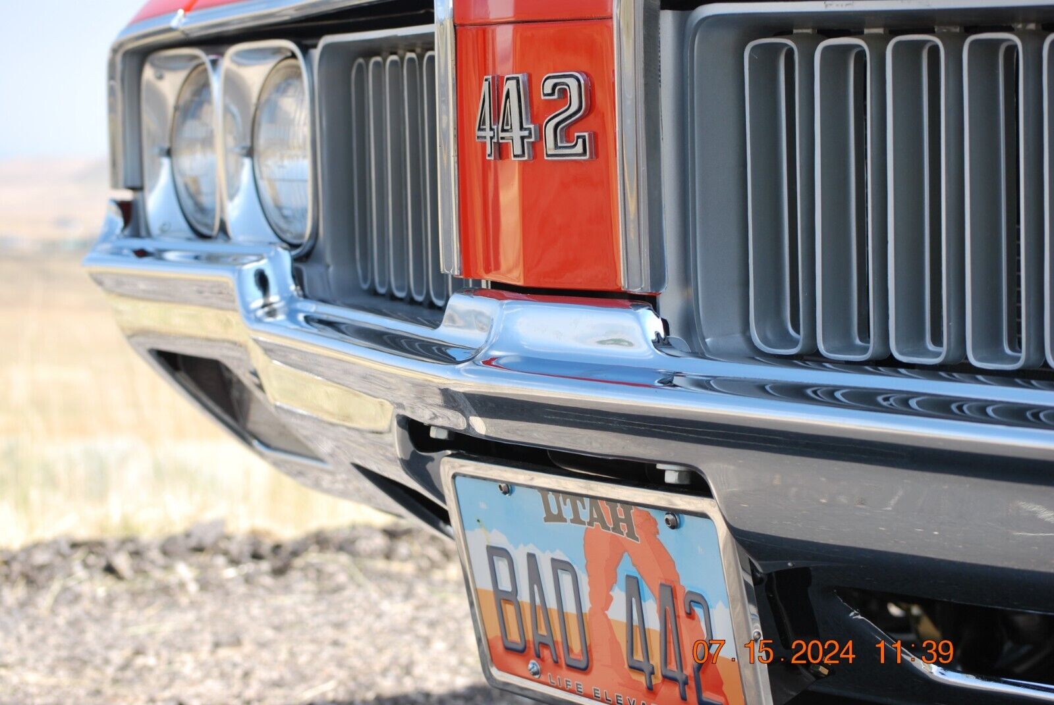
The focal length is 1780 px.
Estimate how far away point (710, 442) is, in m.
1.032
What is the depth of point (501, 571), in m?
1.186
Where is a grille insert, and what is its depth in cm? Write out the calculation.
Pixel: (379, 170)
Edges: (374, 33), (385, 296)
Size in the image = sqrt((385 - 374)**2 + (296 - 33)**2) = 263 px
True size ~ 20.7 cm
Distance from the camera = focal length * true size / size in the image = 1780 * 20.7 / 263 = 140.1 cm
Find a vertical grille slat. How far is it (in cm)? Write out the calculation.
Pixel: (1004, 199)
Edges: (1001, 35), (1004, 366)
Size in the image = sqrt((1004 - 1001)**2 + (366 - 35)**2) = 331 px
True size ~ 19.5 cm
Distance from the camera = focal length * true size / size in the image = 1780 * 19.5 / 331 = 104.9 cm
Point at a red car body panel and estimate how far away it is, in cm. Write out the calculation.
Pixel: (540, 189)
Edges: (537, 4), (546, 287)
Size in the image = sqrt((546 - 537)**2 + (287 - 4)**2) = 283 px
True size ~ 17.8 cm
Distance from the camera = focal length * true size / size in the image = 1780 * 17.8 / 283 = 112.0 cm
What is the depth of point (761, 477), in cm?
102.4
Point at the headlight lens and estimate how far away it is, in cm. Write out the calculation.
Pixel: (284, 152)
Edges: (280, 61), (289, 243)
Size in the image = sqrt((289 - 280)**2 + (243 - 61)**2) = 182 px
True size ~ 14.9 cm
Distance from the camera = focal length * true size / size in the image = 1780 * 14.9 / 182 = 145.7 cm
